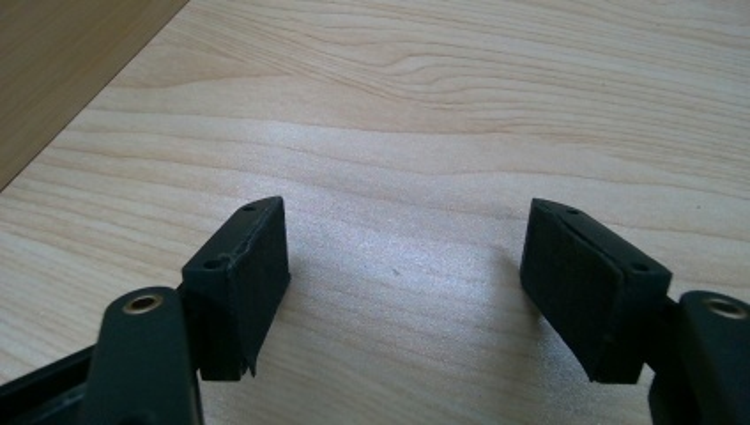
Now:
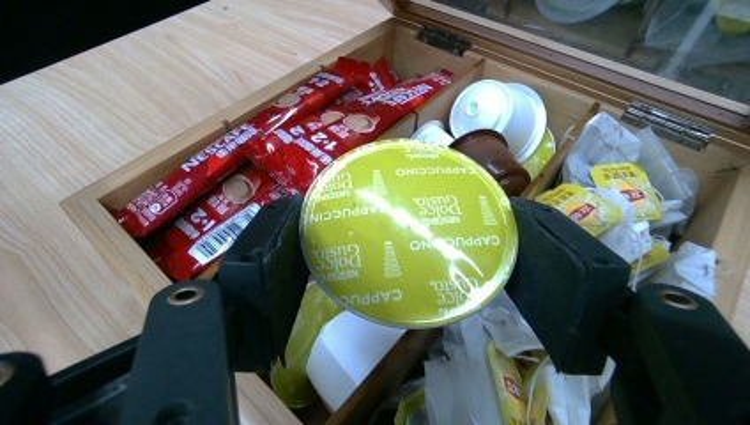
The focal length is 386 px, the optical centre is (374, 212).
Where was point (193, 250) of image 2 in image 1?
out of view
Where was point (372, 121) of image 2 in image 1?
out of view
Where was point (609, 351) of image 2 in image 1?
on the gripper
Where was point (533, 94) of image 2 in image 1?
out of view
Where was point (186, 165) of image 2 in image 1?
out of view
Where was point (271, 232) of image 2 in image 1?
on the gripper
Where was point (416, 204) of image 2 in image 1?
out of view
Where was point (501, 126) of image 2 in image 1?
out of view
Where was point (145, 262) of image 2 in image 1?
out of view
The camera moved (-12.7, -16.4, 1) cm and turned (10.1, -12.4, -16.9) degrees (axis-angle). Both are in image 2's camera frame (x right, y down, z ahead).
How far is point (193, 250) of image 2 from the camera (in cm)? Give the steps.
Same point in image 1: out of view, so can't triangulate
Depth ≈ 14.5 cm
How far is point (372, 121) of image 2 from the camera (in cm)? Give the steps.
Same point in image 1: out of view, so can't triangulate
Depth ≈ 18.9 cm
